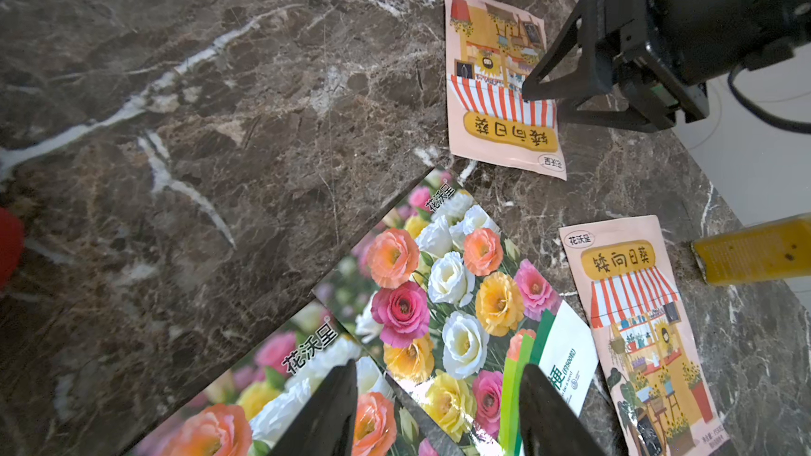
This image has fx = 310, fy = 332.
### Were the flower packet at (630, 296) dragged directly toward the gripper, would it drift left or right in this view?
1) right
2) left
2

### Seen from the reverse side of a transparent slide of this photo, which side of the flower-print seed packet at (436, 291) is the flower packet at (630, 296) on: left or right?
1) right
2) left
2

